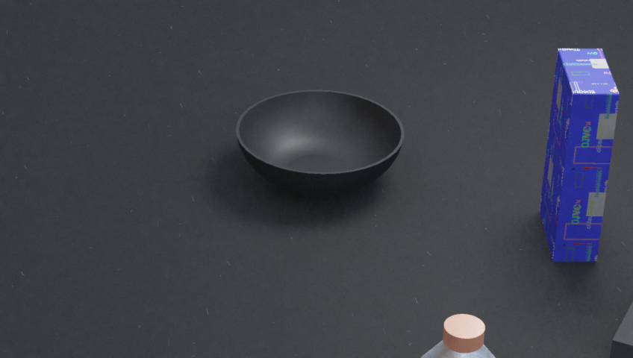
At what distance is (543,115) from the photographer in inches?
71.18

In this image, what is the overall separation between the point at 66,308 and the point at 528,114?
1.881 feet

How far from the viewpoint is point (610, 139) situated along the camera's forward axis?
1.508m

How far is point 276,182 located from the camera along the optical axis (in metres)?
1.628

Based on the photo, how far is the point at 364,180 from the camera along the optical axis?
1623 mm

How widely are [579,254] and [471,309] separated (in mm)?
131

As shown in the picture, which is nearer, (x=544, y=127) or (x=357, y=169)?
(x=357, y=169)

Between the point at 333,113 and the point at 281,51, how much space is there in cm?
20.2

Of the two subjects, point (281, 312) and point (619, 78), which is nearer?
point (281, 312)

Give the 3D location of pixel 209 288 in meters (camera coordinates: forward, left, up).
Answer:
(1.523, 0.095, -0.097)

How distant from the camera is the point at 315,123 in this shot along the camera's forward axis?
1.738 metres

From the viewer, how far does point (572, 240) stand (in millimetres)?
1562

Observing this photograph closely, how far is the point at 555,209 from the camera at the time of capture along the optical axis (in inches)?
61.48

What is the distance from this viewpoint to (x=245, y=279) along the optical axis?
153.7 centimetres

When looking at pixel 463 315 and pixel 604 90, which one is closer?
pixel 463 315

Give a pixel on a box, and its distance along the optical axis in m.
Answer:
(578, 154), 1.514 m

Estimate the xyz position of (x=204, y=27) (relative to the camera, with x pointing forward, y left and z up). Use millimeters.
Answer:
(1964, 128, 174)

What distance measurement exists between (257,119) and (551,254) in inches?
12.97
